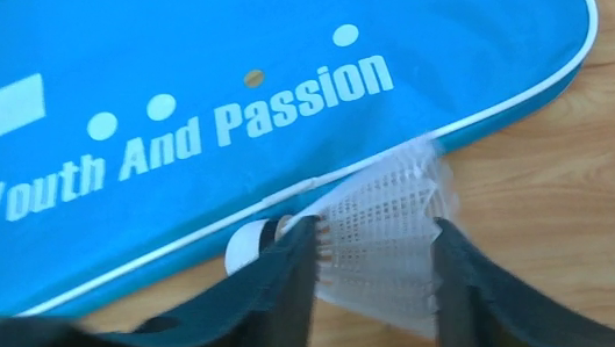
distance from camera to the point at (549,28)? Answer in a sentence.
The point at (549,28) is at a depth of 17.9cm.
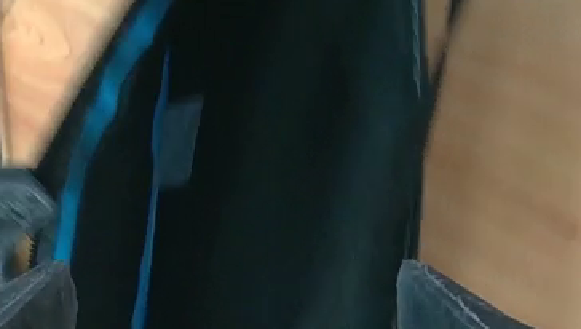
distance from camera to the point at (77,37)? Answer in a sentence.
The point at (77,37) is at a depth of 51.3cm.
